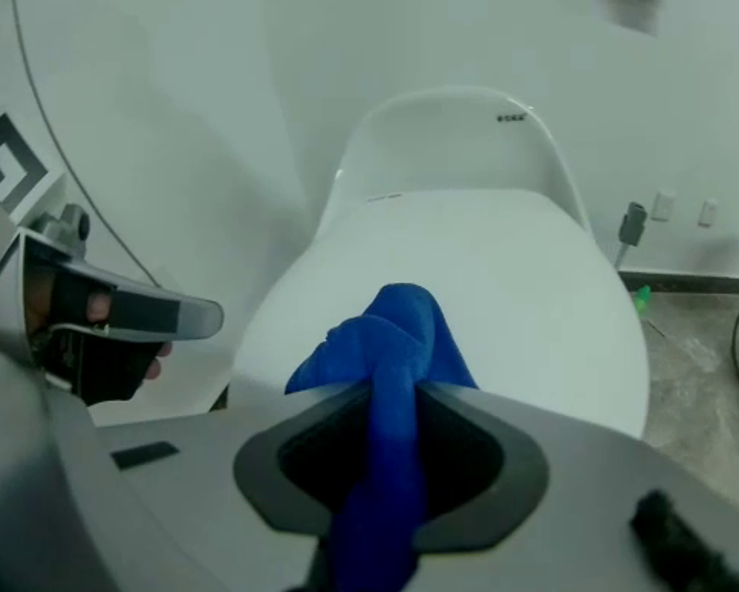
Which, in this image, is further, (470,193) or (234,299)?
(234,299)

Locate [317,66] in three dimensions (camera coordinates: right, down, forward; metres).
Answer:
(-0.181, -0.694, 0.506)

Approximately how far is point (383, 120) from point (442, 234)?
0.872 ft

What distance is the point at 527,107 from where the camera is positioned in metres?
0.251

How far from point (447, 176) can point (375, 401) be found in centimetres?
38.3

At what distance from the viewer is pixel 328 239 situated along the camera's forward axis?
0.318 m

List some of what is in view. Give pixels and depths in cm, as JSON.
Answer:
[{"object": "blue cloth", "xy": [395, 338], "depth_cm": 11.2}]

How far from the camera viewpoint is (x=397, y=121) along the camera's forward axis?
33.8 centimetres

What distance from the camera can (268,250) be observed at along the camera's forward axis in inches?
29.04

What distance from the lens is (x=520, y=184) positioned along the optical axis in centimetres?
30.7

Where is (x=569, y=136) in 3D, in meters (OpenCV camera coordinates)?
(0.535, -0.418, 0.396)

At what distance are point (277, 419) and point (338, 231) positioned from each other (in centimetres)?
28.4

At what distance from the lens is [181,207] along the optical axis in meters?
0.456

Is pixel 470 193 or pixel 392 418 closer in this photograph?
pixel 392 418

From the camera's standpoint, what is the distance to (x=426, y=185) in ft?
1.218

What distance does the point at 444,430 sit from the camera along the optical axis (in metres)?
0.082

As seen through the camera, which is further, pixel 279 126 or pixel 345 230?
pixel 279 126

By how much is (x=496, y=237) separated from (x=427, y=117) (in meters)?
0.265
